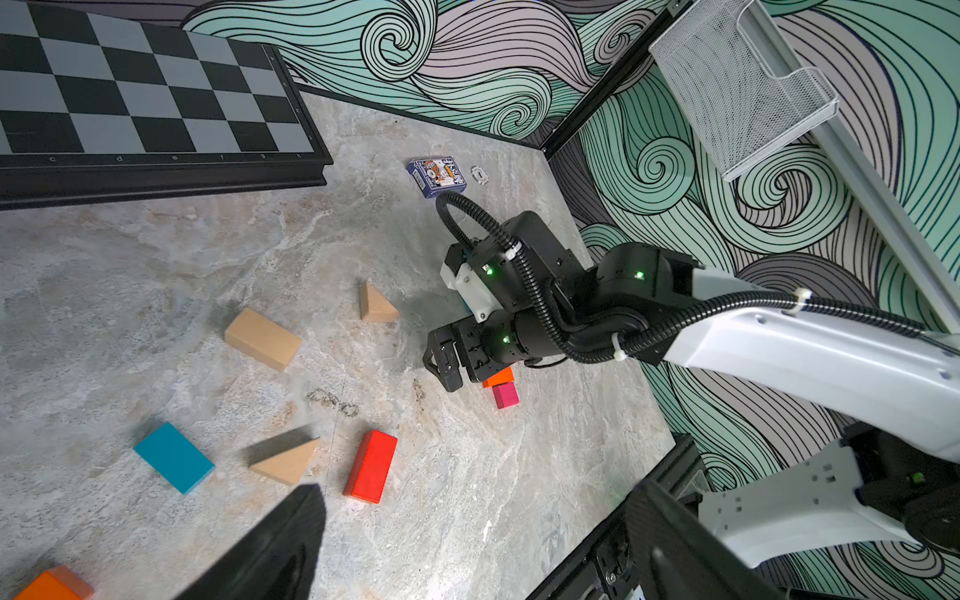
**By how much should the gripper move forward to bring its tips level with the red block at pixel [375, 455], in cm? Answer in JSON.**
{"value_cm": 17.5}

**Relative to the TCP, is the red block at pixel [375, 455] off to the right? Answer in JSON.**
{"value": false}

